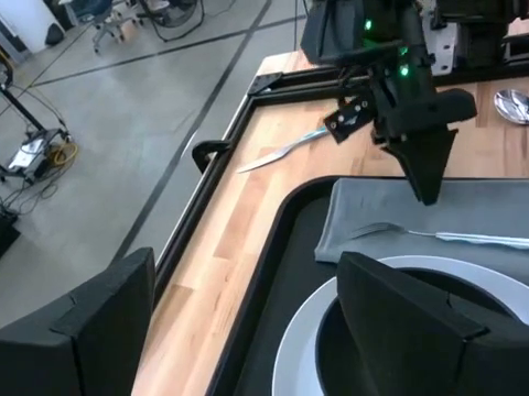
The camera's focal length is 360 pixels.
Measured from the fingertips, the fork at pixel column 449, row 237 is 14 inches away.
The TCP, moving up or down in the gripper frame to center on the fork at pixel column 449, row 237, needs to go 4 inches down.
